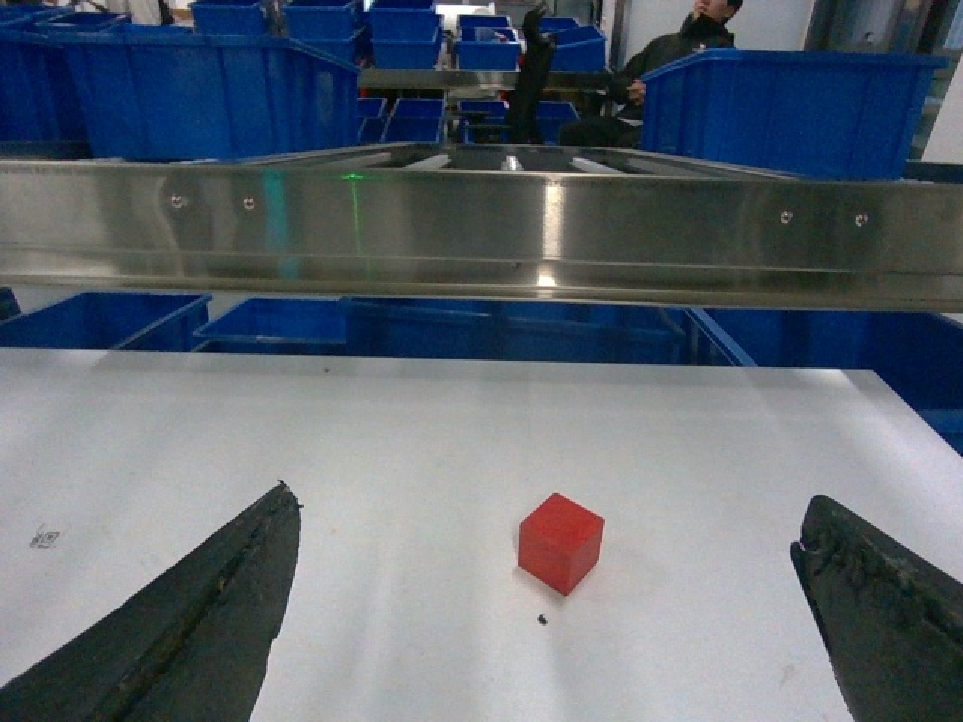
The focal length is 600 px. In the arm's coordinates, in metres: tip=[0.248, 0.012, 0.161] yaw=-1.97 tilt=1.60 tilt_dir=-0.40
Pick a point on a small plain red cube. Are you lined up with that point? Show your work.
Small plain red cube: pixel (560, 537)
Going straight down, the gripper lands: below the image
Error right in the image ≈ 0.029 m
Error up in the image ≈ 0.172 m
Image right, in the arm's axes = (cos(yaw), sin(yaw)) = (cos(-1.97), sin(-1.97)) = (-0.389, -0.921)
Image up, in the arm's axes = (-sin(yaw), cos(yaw)) = (0.921, -0.389)
Move = error right * image right + error up * image up = 0.029 * (-0.389, -0.921) + 0.172 * (0.921, -0.389) = (0.147, -0.094) m
New position = tip + move = (0.248, 0.012) + (0.147, -0.094) = (0.395, -0.082) m
Distance to move = sqrt(0.147^2 + (-0.094)^2) = 0.174 m
Lined up (within 0.02 m)? 0.174 >= 0.02, so no
